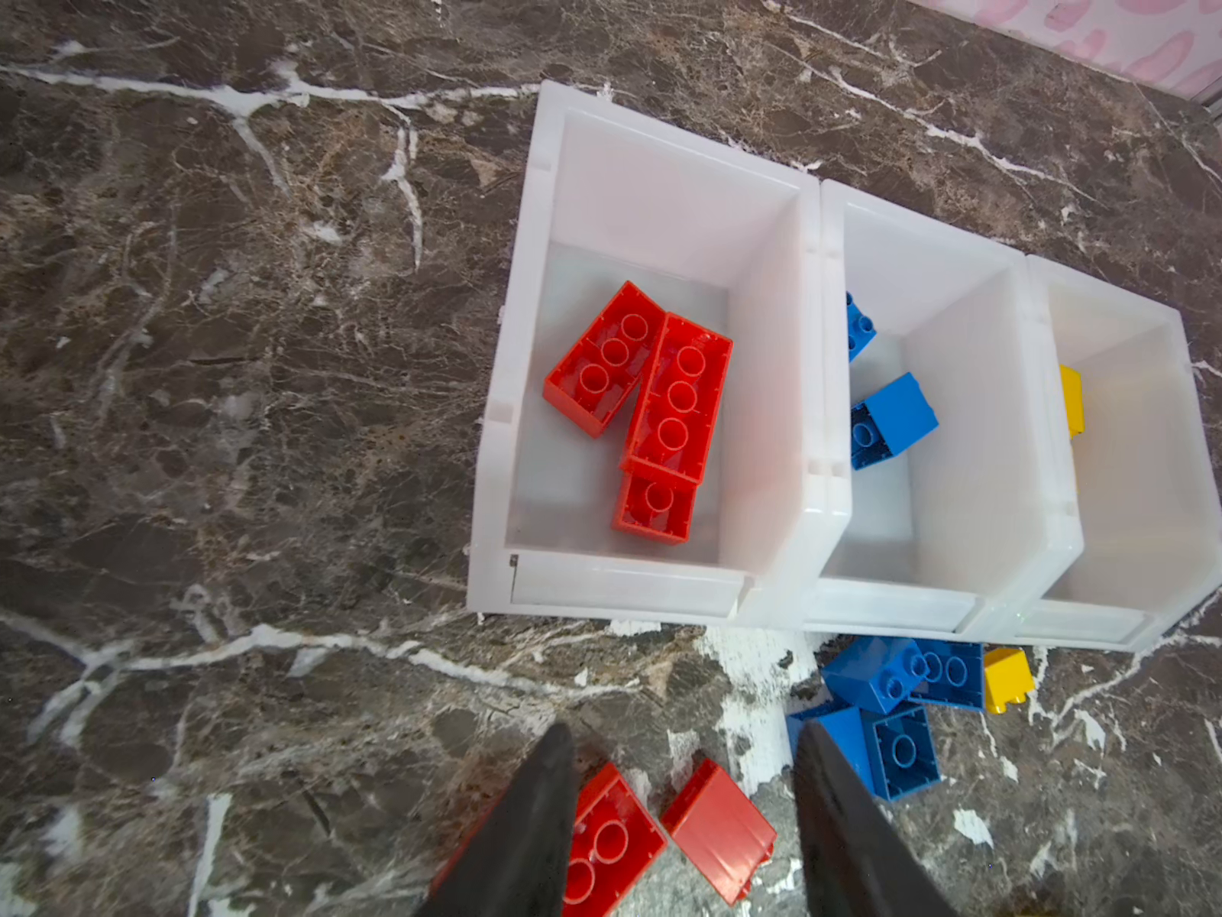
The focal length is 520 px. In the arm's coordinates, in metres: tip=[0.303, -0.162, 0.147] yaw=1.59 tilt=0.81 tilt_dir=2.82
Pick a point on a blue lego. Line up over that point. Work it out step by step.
Blue lego: pixel (893, 418)
Going straight down, the gripper lands at: (568, 678)
Offset right in the picture ~ 0.154 m
Offset up in the picture ~ 0.114 m
Picture right, in the arm's axes = (cos(yaw), sin(yaw)) = (cos(1.59), sin(1.59)) = (-0.019, 1.000)
Picture up, in the arm's axes = (-sin(yaw), cos(yaw)) = (-1.000, -0.019)
Move = offset right * picture right + offset up * picture up = 0.154 * (-0.019, 1.000) + 0.114 * (-1.000, -0.019) = (-0.117, 0.152) m
New position = tip + move = (0.303, -0.162) + (-0.117, 0.152) = (0.186, -0.010) m
Distance to move = sqrt((-0.117)**2 + 0.152**2) = 0.192 m
Lined up to begin with (within 0.02 m)? 0.192 >= 0.02, so no
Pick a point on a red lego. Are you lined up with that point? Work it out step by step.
Red lego: pixel (714, 823)
Going straight down, the gripper lands at: (568, 678)
Offset right in the picture ~ 0.060 m
Offset up in the picture ~ -0.053 m
Picture right, in the arm's axes = (cos(yaw), sin(yaw)) = (cos(1.59), sin(1.59)) = (-0.019, 1.000)
Picture up, in the arm's axes = (-sin(yaw), cos(yaw)) = (-1.000, -0.019)
Move = offset right * picture right + offset up * picture up = 0.060 * (-0.019, 1.000) + (-0.053) * (-1.000, -0.019) = (0.052, 0.061) m
New position = tip + move = (0.303, -0.162) + (0.052, 0.061) = (0.355, -0.101) m
Distance to move = sqrt(0.052**2 + 0.061**2) = 0.080 m
Lined up (within 0.02 m)? 0.080 >= 0.02, so no
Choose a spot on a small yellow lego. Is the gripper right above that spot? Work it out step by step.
Small yellow lego: pixel (1010, 676)
Going straight down, the gripper lands at: (568, 678)
Offset right in the picture ~ 0.234 m
Offset up in the picture ~ -0.007 m
Picture right, in the arm's axes = (cos(yaw), sin(yaw)) = (cos(1.59), sin(1.59)) = (-0.019, 1.000)
Picture up, in the arm's axes = (-sin(yaw), cos(yaw)) = (-1.000, -0.019)
Move = offset right * picture right + offset up * picture up = 0.234 * (-0.019, 1.000) + (-0.007) * (-1.000, -0.019) = (0.003, 0.234) m
New position = tip + move = (0.303, -0.162) + (0.003, 0.234) = (0.306, 0.072) m
Distance to move = sqrt(0.003**2 + 0.234**2) = 0.234 m
Lined up (within 0.02 m)? 0.234 >= 0.02, so no
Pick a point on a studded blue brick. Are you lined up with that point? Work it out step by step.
Studded blue brick: pixel (954, 660)
Going straight down, the gripper lands at: (568, 678)
Offset right in the picture ~ 0.191 m
Offset up in the picture ~ 0.001 m
Picture right, in the arm's axes = (cos(yaw), sin(yaw)) = (cos(1.59), sin(1.59)) = (-0.019, 1.000)
Picture up, in the arm's axes = (-sin(yaw), cos(yaw)) = (-1.000, -0.019)
Move = offset right * picture right + offset up * picture up = 0.191 * (-0.019, 1.000) + 0.001 * (-1.000, -0.019) = (-0.005, 0.191) m
New position = tip + move = (0.303, -0.162) + (-0.005, 0.191) = (0.298, 0.029) m
Distance to move = sqrt((-0.005)**2 + 0.191**2) = 0.191 m
Lined up (within 0.02 m)? 0.191 >= 0.02, so no
